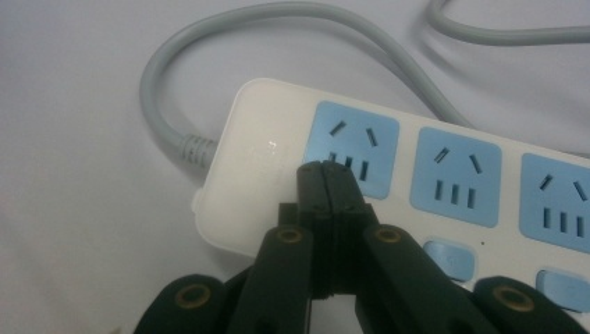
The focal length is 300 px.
**Question:** Find the power strip and give the pixel. Don't guess: give 'missing' if it isn't shown.
**Answer:** column 418, row 202

**Question:** How far does the camera sit from point column 256, row 110 (cm)? Tell me briefly.
**Answer:** The camera is 12.1 cm from point column 256, row 110.

